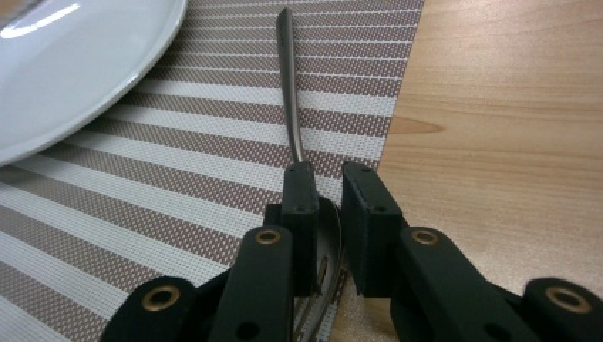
3D dist the plate at x=71, y=70 to the spoon at x=287, y=86 - 182 millimeters
depth at the mat at x=178, y=177 - 148 millimeters
distance between the point at x=70, y=292 and the mat at x=178, y=177 - 65 millimeters
measured depth of the spoon at x=287, y=86 - 152 millimeters
the point at x=265, y=126 camera depth - 150 millimeters
depth at the point at x=33, y=24 - 268 millimeters
